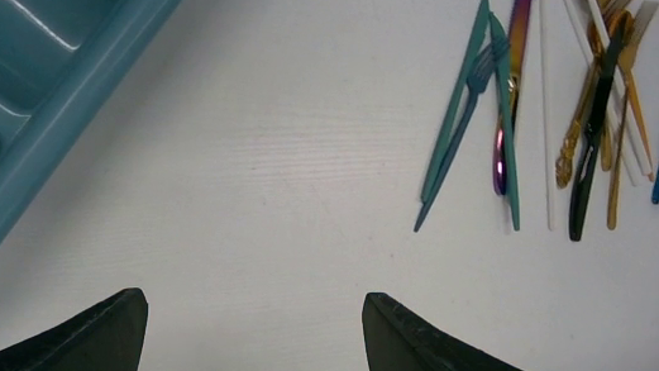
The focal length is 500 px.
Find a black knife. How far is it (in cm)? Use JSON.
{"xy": [585, 174], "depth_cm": 46.7}
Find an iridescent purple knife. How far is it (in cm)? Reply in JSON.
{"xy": [520, 18], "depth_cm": 42.6}
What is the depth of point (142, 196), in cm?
33.0
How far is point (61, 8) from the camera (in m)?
0.289
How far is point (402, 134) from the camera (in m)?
0.397
